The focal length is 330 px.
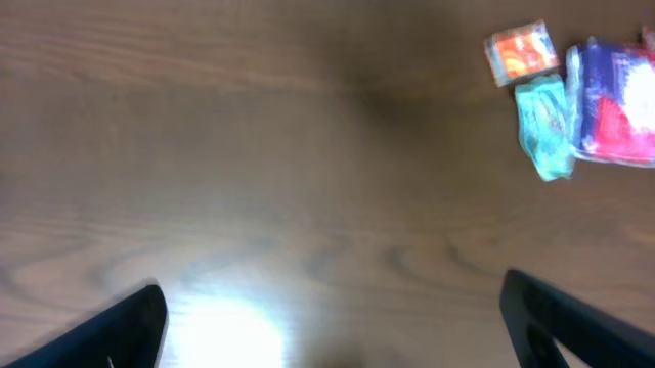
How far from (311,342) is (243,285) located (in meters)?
0.102

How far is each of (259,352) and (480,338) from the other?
0.857 ft

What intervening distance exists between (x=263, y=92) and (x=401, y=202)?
0.694ft

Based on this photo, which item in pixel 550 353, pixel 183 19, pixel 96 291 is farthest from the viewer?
pixel 183 19

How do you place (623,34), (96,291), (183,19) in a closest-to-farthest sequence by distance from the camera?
(96,291), (183,19), (623,34)

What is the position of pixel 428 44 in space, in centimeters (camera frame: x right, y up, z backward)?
(13.2, 17.6, -42.0)

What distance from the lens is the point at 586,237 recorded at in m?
0.420

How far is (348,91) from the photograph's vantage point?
0.405 m

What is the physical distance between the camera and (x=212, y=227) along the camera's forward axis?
0.376 m

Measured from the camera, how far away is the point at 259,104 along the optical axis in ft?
1.290

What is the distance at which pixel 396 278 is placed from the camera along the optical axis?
1.286 ft

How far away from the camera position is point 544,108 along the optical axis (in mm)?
393

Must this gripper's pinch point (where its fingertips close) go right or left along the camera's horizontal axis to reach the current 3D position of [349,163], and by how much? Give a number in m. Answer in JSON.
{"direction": "right", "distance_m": 0.030}

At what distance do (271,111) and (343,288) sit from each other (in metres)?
0.224

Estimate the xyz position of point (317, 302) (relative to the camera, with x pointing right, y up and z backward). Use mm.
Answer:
(-8, -138, -381)

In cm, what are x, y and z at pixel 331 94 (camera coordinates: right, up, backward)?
(0.8, 10.7, -40.3)

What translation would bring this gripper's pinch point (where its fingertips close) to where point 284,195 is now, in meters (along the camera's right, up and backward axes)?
(-0.047, 0.019, -0.292)

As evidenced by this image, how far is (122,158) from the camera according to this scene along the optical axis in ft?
1.222

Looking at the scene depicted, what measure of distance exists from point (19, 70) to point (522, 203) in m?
0.611

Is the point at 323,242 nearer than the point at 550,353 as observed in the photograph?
No

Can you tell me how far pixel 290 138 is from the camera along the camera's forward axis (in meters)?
0.394

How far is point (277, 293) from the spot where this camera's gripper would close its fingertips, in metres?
0.302

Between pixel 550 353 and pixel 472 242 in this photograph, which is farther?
pixel 472 242

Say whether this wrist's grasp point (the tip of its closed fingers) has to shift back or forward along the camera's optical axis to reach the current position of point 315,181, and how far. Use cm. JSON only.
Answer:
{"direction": "forward", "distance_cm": 29.7}

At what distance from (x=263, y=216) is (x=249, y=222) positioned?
1.8 cm

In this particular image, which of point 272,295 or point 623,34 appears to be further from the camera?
point 623,34

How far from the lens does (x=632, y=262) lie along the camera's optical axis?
1.388 feet
